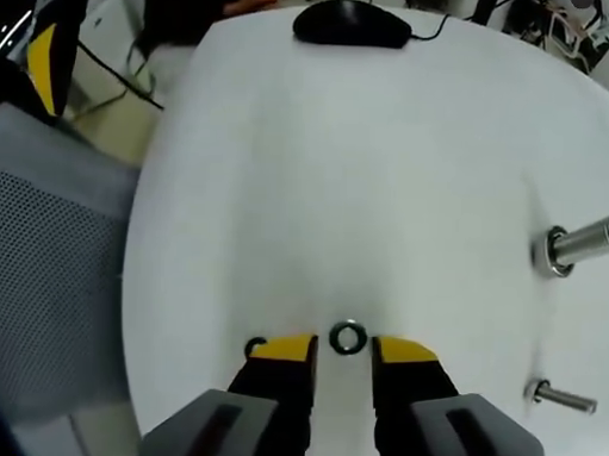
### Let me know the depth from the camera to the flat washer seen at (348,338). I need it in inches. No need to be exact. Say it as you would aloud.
Five inches

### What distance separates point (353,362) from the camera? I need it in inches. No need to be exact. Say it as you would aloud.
Five inches

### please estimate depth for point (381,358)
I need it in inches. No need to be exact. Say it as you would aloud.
Three inches

